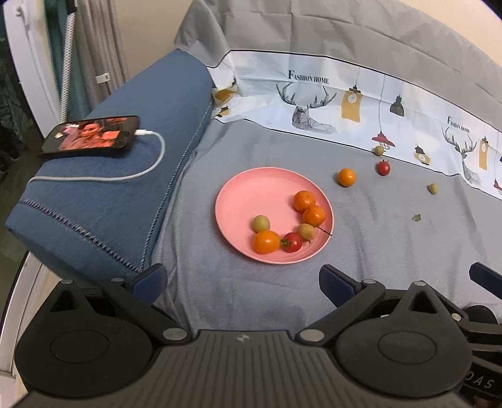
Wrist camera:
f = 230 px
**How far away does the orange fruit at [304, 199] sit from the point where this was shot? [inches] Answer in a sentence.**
Looking through the camera, the orange fruit at [304, 199] is about 15.6 inches away.

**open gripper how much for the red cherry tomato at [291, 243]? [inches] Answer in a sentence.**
A grasp on the red cherry tomato at [291, 243] requires a jaw opening of about 1.3 inches.

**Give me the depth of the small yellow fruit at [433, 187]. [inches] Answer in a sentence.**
Relative to the camera, the small yellow fruit at [433, 187] sits at a depth of 18.0 inches.

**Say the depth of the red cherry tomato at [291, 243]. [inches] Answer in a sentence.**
The red cherry tomato at [291, 243] lies at roughly 13.7 inches from the camera.

